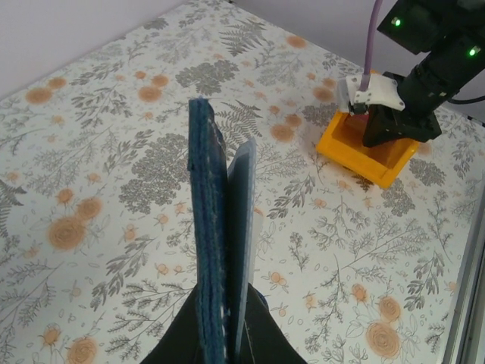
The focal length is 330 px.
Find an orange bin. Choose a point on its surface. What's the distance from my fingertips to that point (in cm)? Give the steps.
Where the fingertips would meet: pixel (225, 299), depth: about 9.5 cm
Orange bin: pixel (377, 162), depth: about 48.0 cm
Ahead = object depth - fingertip depth = 48.0 - 9.5 = 38.5 cm
Right of the fingertips: about 23.1 cm
Down from the fingertips: about -6.2 cm
Distance = sqrt(ahead^2 + right^2 + down^2) = sqrt(38.5^2 + 23.1^2 + (-6.2)^2) = 45.3 cm
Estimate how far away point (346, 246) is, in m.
0.445
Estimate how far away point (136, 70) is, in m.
0.604
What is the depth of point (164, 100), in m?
0.567
